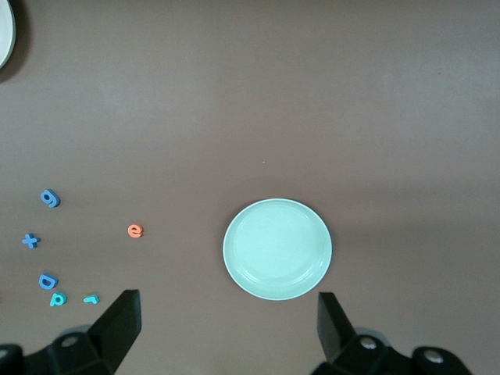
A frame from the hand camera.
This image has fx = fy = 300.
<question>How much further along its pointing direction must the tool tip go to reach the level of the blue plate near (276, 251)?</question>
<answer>Approximately 39.8 cm.</answer>
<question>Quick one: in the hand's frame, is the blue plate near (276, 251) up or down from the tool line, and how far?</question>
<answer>You'd move 10.7 cm down.</answer>
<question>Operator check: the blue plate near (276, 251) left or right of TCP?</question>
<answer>Should be right.</answer>
